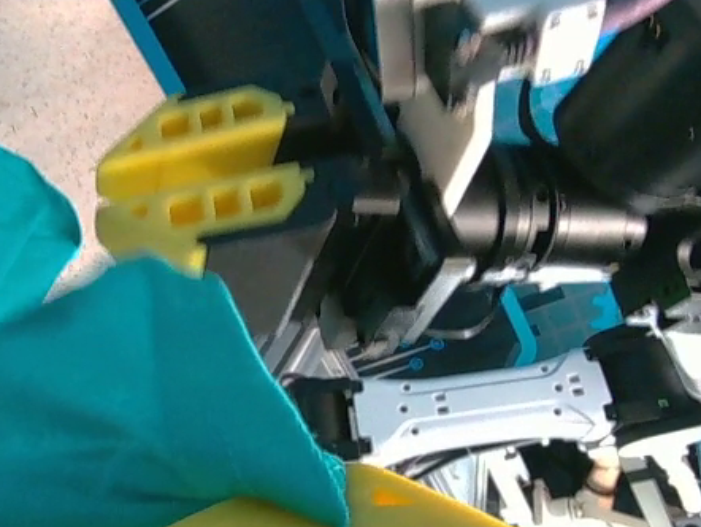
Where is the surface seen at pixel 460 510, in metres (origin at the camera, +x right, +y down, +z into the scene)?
(0.013, 0.030, 0.075)

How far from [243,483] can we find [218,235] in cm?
9.7

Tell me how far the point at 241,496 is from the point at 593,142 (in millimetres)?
178

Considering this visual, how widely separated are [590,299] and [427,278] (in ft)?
2.015

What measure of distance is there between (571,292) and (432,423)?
1.146ft

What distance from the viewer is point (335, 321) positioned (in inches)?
8.29

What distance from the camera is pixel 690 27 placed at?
17.8cm

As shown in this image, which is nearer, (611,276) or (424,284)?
(424,284)

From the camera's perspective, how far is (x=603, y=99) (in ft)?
0.668

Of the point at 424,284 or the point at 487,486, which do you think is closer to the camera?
the point at 424,284

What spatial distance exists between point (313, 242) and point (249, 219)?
0.062 ft

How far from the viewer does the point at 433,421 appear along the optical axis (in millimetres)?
466

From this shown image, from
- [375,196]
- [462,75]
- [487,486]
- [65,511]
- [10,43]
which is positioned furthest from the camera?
[487,486]

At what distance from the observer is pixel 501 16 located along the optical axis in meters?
0.142

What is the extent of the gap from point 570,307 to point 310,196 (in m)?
0.635

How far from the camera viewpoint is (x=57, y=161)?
0.505 meters

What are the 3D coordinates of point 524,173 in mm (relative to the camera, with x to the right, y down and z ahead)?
(62, -32, 223)

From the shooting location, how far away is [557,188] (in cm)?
22.5

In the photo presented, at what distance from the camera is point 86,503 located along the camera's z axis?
0.094m

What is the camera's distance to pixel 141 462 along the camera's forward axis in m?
0.092

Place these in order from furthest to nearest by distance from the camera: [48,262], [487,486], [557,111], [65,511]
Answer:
[487,486]
[48,262]
[557,111]
[65,511]

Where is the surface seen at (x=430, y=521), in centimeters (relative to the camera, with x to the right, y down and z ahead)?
(0.9, 3.0, 7.2)

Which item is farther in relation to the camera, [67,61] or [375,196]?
[67,61]
